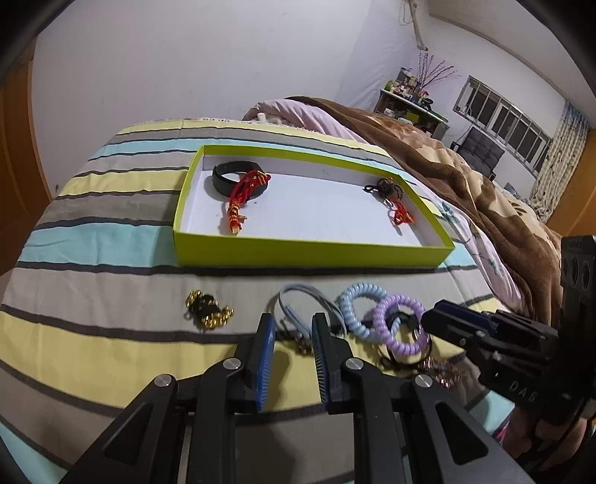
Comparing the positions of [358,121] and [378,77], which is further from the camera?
[378,77]

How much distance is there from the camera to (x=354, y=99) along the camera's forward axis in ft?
5.559

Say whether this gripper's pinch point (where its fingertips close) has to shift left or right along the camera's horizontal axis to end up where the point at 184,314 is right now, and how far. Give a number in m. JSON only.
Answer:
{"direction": "left", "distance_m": 0.072}

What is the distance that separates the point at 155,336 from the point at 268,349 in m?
0.082

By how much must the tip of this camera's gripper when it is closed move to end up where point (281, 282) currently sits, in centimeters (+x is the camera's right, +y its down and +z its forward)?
(-1.0, -1.8, 4.2)

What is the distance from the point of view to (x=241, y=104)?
113.0 centimetres

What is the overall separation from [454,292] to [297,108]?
0.648 meters

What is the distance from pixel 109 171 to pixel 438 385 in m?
0.364

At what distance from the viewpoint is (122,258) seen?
145mm

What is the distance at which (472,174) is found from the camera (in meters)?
0.661

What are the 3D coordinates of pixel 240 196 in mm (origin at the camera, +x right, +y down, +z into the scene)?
(-51, -59, 202)

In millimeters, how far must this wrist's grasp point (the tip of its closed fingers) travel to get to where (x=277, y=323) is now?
25

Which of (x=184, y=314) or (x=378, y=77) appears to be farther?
(x=378, y=77)

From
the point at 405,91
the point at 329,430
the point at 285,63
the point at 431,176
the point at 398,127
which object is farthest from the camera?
the point at 405,91

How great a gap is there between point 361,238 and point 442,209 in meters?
0.389

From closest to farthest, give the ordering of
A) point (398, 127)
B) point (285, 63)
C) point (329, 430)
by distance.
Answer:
point (329, 430)
point (398, 127)
point (285, 63)

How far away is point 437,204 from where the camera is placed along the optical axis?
47.6cm

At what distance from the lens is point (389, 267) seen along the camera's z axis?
215 mm

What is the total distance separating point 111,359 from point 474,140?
278.1cm

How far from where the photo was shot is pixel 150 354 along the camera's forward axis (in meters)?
0.111

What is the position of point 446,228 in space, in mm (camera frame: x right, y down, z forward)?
(240, -51, 307)

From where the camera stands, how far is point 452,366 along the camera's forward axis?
15.5 cm

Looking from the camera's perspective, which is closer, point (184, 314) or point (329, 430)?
point (329, 430)

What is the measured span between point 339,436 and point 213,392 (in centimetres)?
9.5

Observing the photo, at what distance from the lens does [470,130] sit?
5.276 ft

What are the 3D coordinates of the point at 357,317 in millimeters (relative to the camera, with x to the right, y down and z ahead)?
(47, 44, 168)

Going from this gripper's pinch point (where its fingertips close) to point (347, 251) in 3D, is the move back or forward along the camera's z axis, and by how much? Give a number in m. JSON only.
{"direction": "forward", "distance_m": 0.046}
